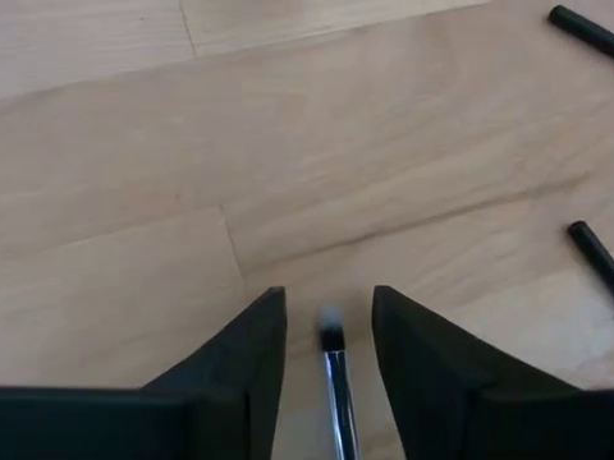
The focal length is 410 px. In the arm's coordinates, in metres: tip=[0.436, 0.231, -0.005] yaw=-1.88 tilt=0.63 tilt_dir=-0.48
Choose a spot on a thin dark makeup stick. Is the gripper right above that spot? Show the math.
Thin dark makeup stick: pixel (333, 372)
Spot straight below the gripper: (324, 301)
Offset right in the picture ≈ 0.001 m
Offset up in the picture ≈ -0.017 m
Picture right, in the arm's axes = (cos(yaw), sin(yaw)) = (cos(-1.88), sin(-1.88)) = (-0.304, -0.953)
Picture up, in the arm's axes = (-sin(yaw), cos(yaw)) = (0.953, -0.304)
Move = offset right × picture right + offset up × picture up = 0.001 × (-0.304, -0.953) + (-0.017) × (0.953, -0.304) = (-0.017, 0.004) m
Goal = tip + move = (0.436, 0.231) + (-0.017, 0.004) = (0.419, 0.235) m
Length of the move = √((-0.017)² + 0.004²) = 0.017 m
Lined up (within 0.02 m)? 0.017 < 0.02, so yes
